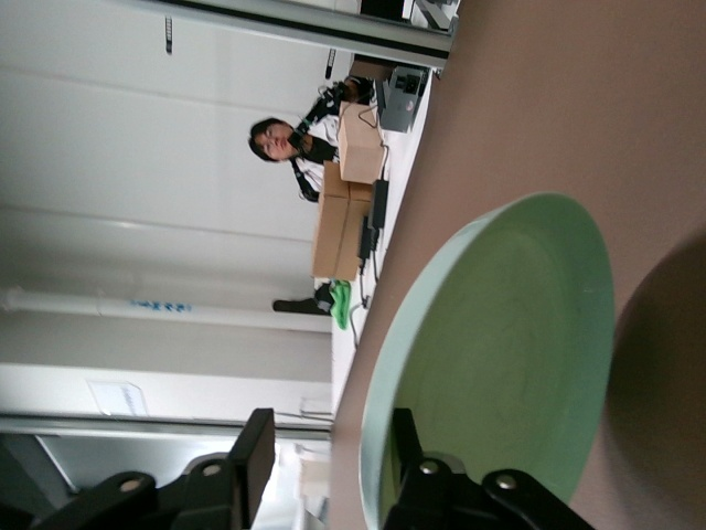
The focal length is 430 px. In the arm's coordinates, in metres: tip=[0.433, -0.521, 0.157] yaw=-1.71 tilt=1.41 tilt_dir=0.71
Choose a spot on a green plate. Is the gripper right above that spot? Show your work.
Green plate: pixel (496, 350)
Where the gripper would land: (686, 444)
Gap right in the image ≈ 0.001 m
Gap up in the image ≈ 0.039 m
Image right, in the arm's axes = (cos(yaw), sin(yaw)) = (cos(-1.71), sin(-1.71)) = (-0.139, -0.990)
Image up, in the arm's axes = (-sin(yaw), cos(yaw)) = (0.990, -0.139)
Move = gap right · image right + gap up · image up = 0.001 · (-0.139, -0.990) + 0.039 · (0.990, -0.139) = (0.038, -0.006) m
New position = tip + move = (0.433, -0.521) + (0.038, -0.006) = (0.471, -0.527) m
Distance to move = √(0.038² + (-0.006)²) = 0.038 m
Lined up (within 0.02 m)? 0.038 ≥ 0.02, so no
